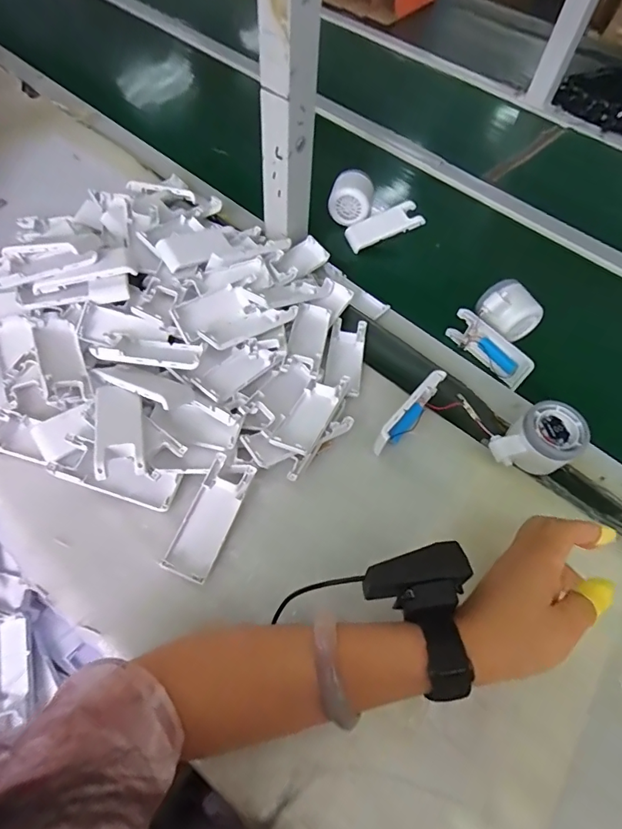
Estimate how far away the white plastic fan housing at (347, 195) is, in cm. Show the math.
Endpoints: (348, 170), (348, 227)
Real size ≈ 8.1 cm
Size in the image = 227 - 170 = 57 px
Focal length ≈ 450 px
Distance = focal length * real size / size in the image = 450 * 8.1 / 57 = 63.9 cm
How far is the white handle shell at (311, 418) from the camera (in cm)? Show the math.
Endpoints: (342, 381), (284, 449)
Real size ≈ 8.7 cm
Size in the image = sqrt((342 - 284)^2 + (449 - 381)^2) = 89 px
Distance = focal length * real size / size in the image = 450 * 8.7 / 89 = 44.0 cm
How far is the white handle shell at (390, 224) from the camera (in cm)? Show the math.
Endpoints: (349, 246), (421, 215)
Real size ≈ 10.8 cm
Size in the image = sqrt((421 - 349)^2 + (246 - 215)^2) = 78 px
Distance = focal length * real size / size in the image = 450 * 10.8 / 78 = 62.3 cm
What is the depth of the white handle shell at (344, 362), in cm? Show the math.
Endpoints: (359, 321), (350, 397)
Real size ≈ 8.4 cm
Size in the image = sqrt((359 - 350)^2 + (397 - 321)^2) = 77 px
Distance = focal length * real size / size in the image = 450 * 8.4 / 77 = 49.1 cm
